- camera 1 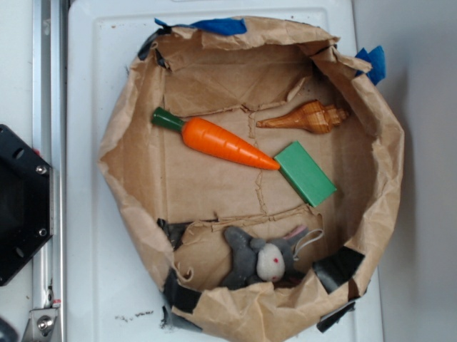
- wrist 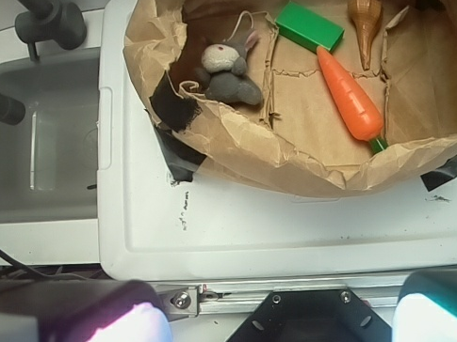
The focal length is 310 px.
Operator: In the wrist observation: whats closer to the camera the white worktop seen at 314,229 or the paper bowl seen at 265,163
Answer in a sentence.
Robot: Of the white worktop seen at 314,229 and the paper bowl seen at 265,163, the lower depth value goes to the paper bowl.
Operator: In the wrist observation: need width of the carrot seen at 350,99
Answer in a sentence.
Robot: The estimated width of the carrot seen at 350,99 is 2.6 cm.
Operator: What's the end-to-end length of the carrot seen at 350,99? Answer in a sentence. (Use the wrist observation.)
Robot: In the real world, the longest dimension of the carrot seen at 350,99 is about 9.8 cm.
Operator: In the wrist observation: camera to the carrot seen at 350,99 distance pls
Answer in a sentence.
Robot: As far as I can tell, the carrot seen at 350,99 is 26.6 cm from the camera.
